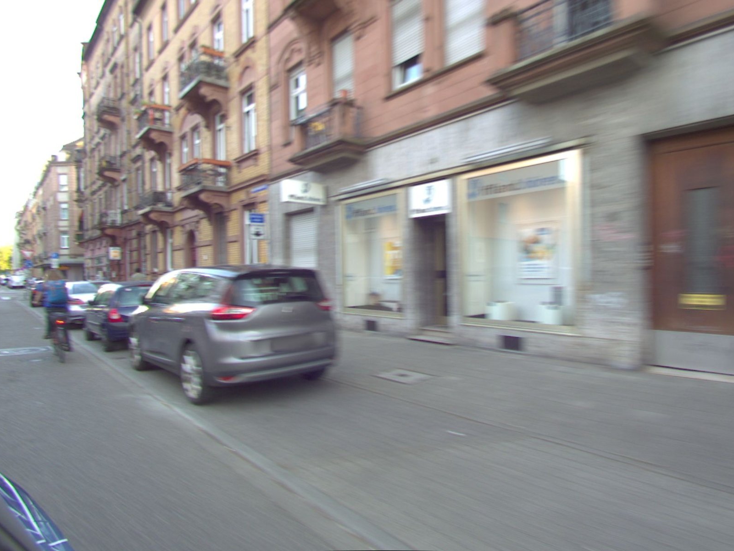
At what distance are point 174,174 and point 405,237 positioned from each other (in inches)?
621

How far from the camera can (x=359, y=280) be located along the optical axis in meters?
11.3

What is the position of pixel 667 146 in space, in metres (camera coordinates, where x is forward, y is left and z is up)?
(5.82, -3.92, 1.64)

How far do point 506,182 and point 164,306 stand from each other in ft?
19.4

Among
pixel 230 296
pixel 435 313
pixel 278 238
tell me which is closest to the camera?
pixel 230 296

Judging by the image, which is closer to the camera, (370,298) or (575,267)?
(575,267)

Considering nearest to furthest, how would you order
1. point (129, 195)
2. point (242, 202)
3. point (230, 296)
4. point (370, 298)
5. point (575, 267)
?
point (230, 296), point (575, 267), point (370, 298), point (242, 202), point (129, 195)

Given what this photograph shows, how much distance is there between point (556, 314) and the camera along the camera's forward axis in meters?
6.98

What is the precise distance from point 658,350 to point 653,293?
2.46 ft

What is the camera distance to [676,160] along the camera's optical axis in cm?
578

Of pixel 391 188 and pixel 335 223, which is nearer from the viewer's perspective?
pixel 391 188

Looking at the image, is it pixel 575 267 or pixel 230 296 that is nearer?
pixel 230 296

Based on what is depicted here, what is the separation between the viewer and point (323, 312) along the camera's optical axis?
18.6ft

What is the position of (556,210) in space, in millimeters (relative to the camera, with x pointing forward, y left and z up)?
(7510, -3167, 1055)

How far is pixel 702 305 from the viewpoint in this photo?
5610mm

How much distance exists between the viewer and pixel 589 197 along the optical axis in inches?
247

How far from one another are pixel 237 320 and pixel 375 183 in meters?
5.39

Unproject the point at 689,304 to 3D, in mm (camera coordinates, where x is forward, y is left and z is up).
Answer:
(5685, -4112, -358)

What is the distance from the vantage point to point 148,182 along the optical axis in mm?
24735

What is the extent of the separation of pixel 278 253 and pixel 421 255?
18.7 feet

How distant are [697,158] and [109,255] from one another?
34.5 meters

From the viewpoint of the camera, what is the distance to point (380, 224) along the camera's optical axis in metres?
11.1

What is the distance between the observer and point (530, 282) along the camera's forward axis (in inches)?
310
